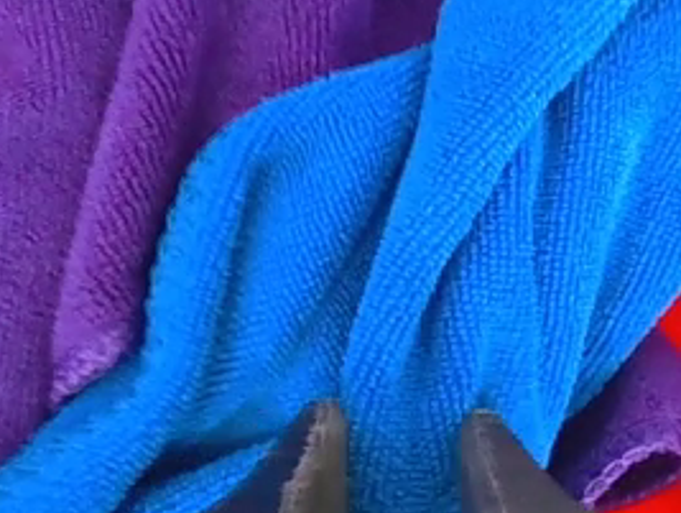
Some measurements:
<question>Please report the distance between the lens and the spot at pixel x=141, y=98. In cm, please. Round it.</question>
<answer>around 15 centimeters</answer>
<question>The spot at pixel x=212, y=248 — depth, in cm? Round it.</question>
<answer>around 15 centimeters</answer>
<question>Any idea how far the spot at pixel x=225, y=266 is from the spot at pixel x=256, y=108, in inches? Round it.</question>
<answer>around 1 inch</answer>
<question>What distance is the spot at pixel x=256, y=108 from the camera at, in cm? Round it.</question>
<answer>around 15 centimeters</answer>
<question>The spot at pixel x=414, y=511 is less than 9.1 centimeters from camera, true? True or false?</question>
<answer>false</answer>
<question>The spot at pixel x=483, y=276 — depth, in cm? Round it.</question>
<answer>around 14 centimeters</answer>
